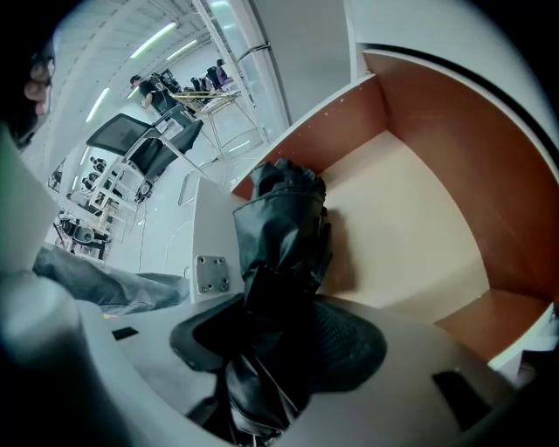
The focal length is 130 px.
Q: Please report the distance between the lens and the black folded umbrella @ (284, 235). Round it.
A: 7 cm.
